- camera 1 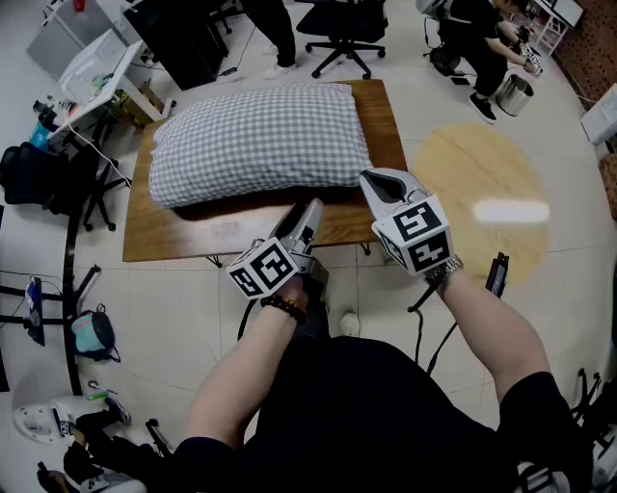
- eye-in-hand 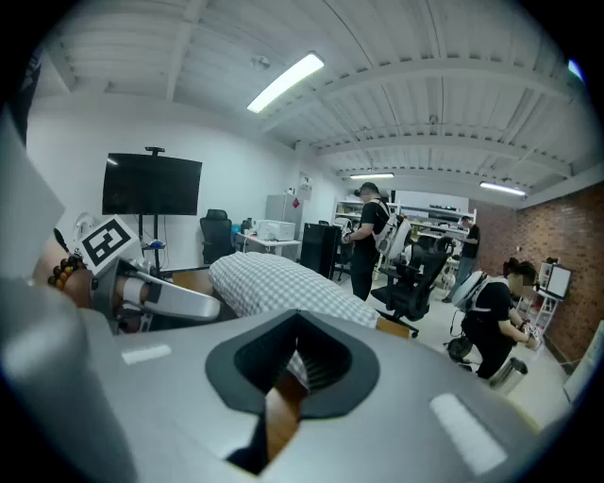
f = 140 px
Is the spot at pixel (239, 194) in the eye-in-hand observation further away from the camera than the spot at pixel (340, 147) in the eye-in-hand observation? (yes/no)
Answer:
no
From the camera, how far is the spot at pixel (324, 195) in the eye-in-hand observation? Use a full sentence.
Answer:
The photo places the spot at pixel (324, 195) in the eye-in-hand observation at a depth of 3.63 metres.
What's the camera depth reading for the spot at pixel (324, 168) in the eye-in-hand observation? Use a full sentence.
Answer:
Relative to the camera, the spot at pixel (324, 168) in the eye-in-hand observation sits at a depth of 3.50 metres.
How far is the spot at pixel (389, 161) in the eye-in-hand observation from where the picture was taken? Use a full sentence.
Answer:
The estimated depth of the spot at pixel (389, 161) in the eye-in-hand observation from the camera is 3.03 metres.
